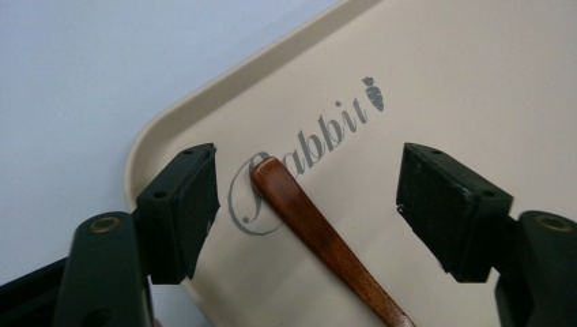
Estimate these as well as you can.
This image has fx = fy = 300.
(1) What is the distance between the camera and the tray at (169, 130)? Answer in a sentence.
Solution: The camera's distance to the tray at (169, 130) comes out to 5 inches.
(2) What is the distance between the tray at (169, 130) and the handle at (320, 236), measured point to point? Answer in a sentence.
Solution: The tray at (169, 130) and the handle at (320, 236) sit about 3 inches from each other.
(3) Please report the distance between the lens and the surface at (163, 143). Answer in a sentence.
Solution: From the viewpoint of this photo, the surface at (163, 143) is 5 inches away.
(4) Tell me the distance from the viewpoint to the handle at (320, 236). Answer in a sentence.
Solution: Looking through the camera, the handle at (320, 236) is about 5 inches away.
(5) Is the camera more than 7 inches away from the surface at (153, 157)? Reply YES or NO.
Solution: NO.
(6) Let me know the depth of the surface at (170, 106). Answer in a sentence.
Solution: Measured from the camera, the surface at (170, 106) is 5 inches away.
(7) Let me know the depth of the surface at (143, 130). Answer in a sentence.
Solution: The camera is separated from the surface at (143, 130) by 5 inches.
